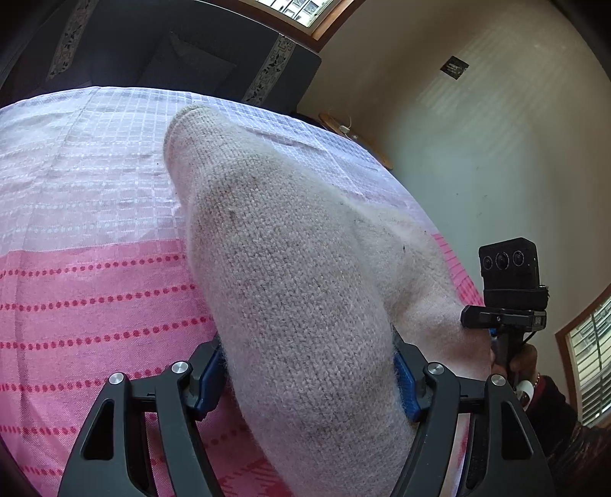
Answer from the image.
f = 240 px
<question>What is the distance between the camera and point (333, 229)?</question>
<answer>0.088m</answer>
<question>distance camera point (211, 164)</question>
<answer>0.082m</answer>
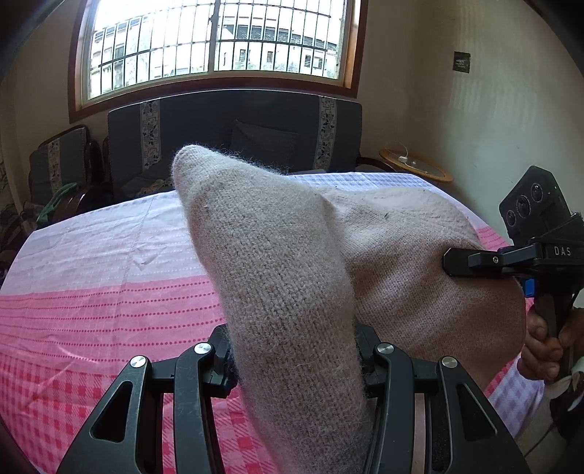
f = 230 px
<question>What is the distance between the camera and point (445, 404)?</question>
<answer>0.048m</answer>
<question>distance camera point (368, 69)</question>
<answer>1.194m</answer>
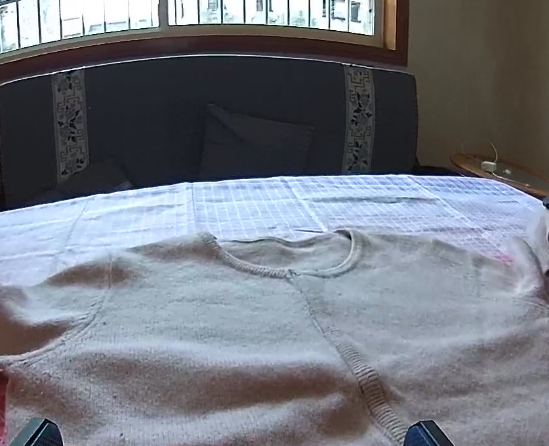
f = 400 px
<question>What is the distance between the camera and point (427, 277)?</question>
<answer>0.385m</answer>
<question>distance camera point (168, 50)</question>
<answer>1.411m</answer>
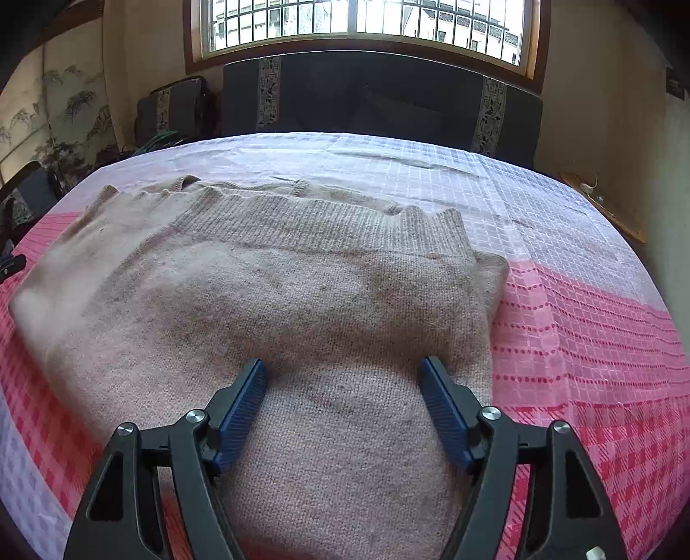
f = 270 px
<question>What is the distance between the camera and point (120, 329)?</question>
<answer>0.114m</answer>
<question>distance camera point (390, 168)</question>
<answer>0.315m</answer>
